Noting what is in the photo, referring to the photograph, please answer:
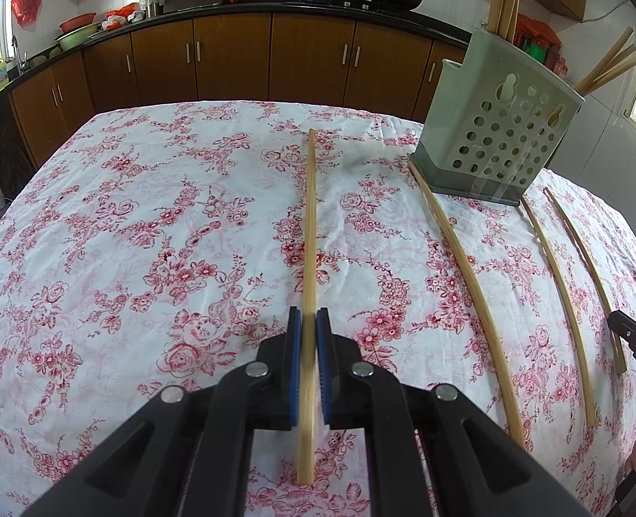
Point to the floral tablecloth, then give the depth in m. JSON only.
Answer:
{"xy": [130, 250], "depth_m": 0.138}

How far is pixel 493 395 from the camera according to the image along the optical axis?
4.45 inches

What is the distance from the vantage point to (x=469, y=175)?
201 millimetres

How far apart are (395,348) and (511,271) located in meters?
0.122

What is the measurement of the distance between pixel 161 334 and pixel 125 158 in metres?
0.182

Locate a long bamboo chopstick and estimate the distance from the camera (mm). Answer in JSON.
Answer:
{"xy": [310, 209], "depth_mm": 172}

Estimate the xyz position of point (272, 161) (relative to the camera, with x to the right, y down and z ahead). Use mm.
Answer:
(-36, -78, 207)

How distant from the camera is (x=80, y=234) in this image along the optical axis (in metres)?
0.138

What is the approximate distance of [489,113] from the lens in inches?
5.90

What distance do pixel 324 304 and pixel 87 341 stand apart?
0.131m

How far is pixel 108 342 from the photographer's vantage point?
0.104 meters

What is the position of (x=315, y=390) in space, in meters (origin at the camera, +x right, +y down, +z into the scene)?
(-0.001, 0.058, 0.110)

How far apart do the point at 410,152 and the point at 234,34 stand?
3.968 ft

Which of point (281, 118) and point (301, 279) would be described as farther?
point (281, 118)

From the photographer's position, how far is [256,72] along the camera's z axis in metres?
1.060

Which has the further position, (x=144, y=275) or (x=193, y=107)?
(x=193, y=107)

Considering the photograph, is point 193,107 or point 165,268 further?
point 193,107

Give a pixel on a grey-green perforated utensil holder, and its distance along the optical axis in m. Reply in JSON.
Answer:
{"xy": [498, 125], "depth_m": 0.157}

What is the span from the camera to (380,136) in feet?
0.853

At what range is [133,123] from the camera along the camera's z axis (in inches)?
9.36
